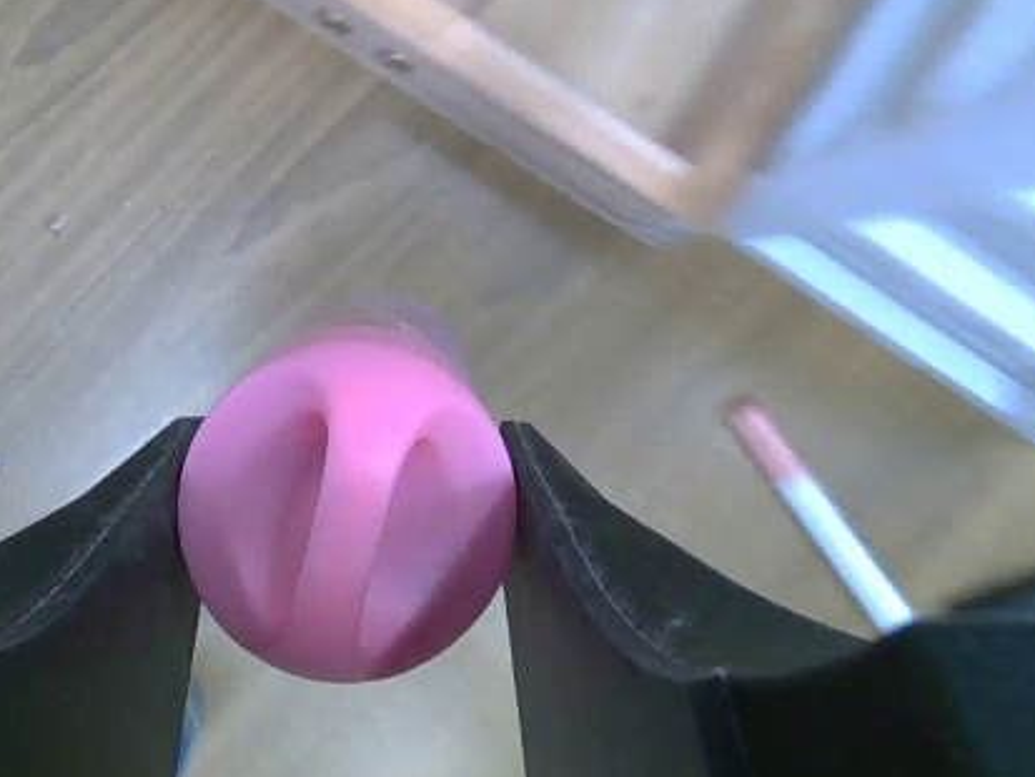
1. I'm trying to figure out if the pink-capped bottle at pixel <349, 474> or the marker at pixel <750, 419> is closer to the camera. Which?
the pink-capped bottle
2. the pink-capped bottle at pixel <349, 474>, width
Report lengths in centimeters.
4.2 centimeters
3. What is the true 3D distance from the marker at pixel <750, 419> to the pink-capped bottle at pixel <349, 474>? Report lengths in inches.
10.4 inches
